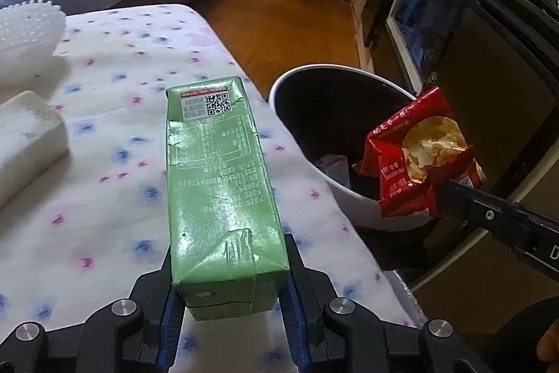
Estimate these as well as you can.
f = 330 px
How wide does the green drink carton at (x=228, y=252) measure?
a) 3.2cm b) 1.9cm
a)
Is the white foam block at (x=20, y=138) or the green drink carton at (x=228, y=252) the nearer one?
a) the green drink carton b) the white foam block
a)
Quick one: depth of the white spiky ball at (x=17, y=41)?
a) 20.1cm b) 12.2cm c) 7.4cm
a)
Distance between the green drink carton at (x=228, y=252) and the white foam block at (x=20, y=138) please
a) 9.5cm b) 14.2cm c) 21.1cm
b)
